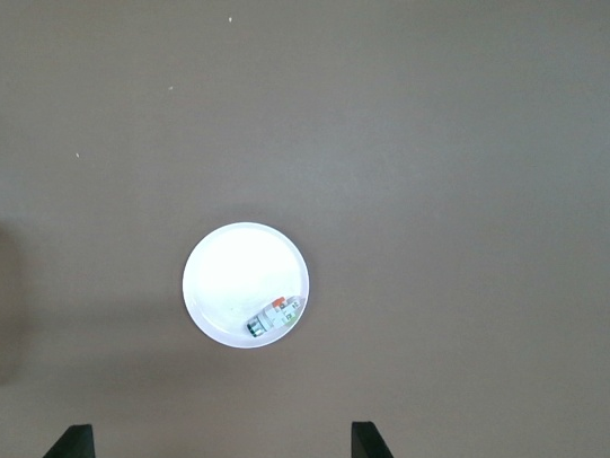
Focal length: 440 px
Query: How much distance separates the camera from the pink round plate, in millimetres? No need to be exact.
Result: 648 mm
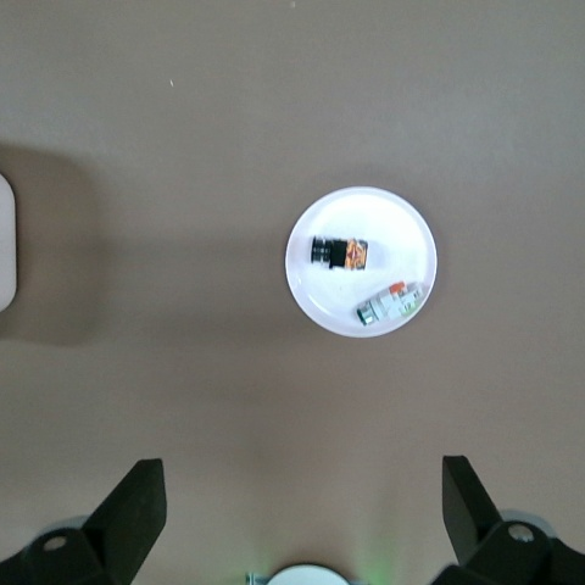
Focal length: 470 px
Query: How much distance separates the camera from the small white plate, in millimetres? No need to be exact.
Result: 576 mm
